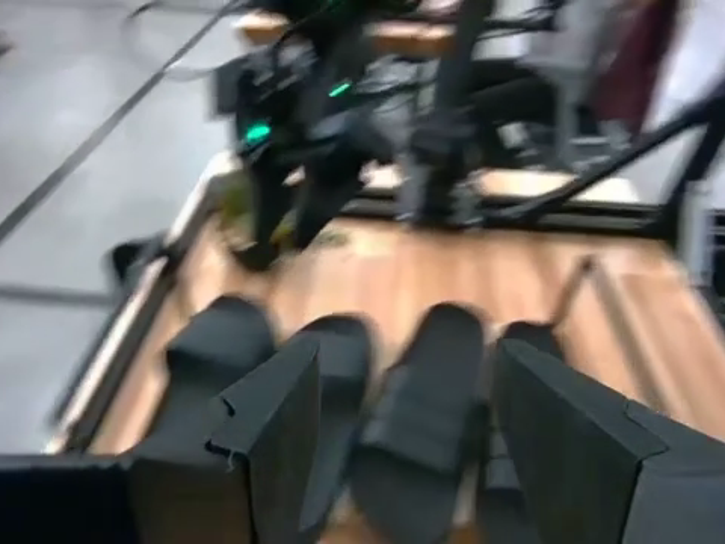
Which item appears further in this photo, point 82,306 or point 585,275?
point 82,306

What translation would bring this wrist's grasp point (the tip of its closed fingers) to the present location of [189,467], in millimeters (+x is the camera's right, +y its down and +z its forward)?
(-31, 1, -56)

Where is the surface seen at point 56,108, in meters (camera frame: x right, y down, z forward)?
(-1.981, -1.062, 3.190)

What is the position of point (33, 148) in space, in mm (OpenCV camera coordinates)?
(-1866, -699, 2797)

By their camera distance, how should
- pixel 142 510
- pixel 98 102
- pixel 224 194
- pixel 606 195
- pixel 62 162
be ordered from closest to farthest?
1. pixel 142 510
2. pixel 224 194
3. pixel 606 195
4. pixel 62 162
5. pixel 98 102

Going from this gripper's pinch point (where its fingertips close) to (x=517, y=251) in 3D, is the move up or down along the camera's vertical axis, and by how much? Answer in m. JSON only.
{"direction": "up", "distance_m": 0.051}

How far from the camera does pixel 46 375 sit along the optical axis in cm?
162.3

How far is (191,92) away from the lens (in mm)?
3413

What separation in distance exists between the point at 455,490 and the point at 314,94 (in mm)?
337

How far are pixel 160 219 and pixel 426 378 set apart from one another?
2149 millimetres

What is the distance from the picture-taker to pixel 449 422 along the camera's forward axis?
39.3 centimetres

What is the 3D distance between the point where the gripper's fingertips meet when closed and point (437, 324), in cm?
41.6

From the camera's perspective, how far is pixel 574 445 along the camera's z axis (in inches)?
2.78

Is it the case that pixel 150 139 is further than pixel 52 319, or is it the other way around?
pixel 150 139

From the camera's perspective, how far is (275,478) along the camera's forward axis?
72 mm

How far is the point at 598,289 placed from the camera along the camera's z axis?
0.69 metres

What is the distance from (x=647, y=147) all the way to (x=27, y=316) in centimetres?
203.3

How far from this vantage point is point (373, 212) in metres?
0.80

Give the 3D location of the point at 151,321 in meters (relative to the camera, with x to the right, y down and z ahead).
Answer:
(-0.265, 0.062, 0.619)

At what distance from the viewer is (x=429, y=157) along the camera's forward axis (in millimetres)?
726

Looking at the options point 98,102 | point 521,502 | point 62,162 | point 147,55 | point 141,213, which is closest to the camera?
point 521,502

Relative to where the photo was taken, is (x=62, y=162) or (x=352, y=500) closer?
(x=352, y=500)

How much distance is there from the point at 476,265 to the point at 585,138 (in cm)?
175.6

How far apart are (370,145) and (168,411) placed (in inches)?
11.89

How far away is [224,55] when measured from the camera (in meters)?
3.99

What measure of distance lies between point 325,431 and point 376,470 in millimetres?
61

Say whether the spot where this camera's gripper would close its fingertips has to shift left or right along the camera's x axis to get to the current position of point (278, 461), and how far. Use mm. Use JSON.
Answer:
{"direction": "left", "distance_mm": 25}
